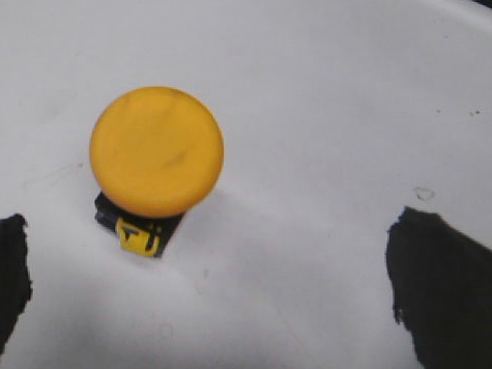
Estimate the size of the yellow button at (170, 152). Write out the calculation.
Actual size ~ 3.7 cm
Edge pixels: (90, 152), (223, 152)
Size in the image = 223 - 90 = 133 px
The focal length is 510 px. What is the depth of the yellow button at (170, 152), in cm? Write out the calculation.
Depth = focal length * actual size / size in the image = 510 * 3.7 / 133 = 14.2 cm
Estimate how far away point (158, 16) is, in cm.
24.6
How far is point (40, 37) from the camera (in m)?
0.233
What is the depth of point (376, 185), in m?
0.228
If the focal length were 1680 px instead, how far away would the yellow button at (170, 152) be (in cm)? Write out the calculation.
Depth = focal length * actual size / size in the image = 1680 * 3.7 / 133 = 46.7 cm
